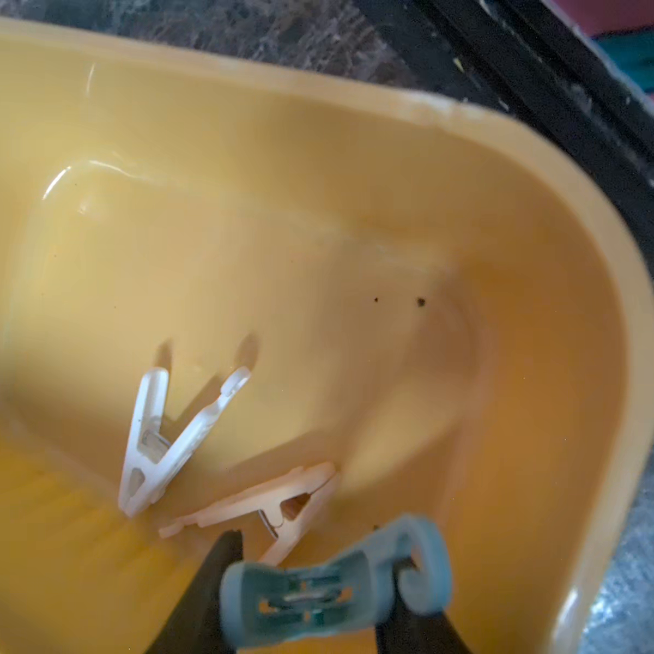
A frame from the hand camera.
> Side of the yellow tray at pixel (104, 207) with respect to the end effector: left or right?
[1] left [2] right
[1] left
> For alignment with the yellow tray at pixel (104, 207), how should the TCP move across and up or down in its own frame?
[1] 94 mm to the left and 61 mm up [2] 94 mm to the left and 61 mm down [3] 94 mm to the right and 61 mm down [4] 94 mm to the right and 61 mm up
[1] 94 mm to the left and 61 mm up
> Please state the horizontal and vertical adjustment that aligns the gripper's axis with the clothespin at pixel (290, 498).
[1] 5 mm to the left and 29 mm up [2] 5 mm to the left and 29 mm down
[2] 5 mm to the left and 29 mm down
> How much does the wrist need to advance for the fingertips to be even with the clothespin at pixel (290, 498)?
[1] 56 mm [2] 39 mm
[2] 39 mm
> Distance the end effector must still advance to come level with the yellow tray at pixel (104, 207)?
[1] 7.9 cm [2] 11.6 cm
[2] 11.6 cm
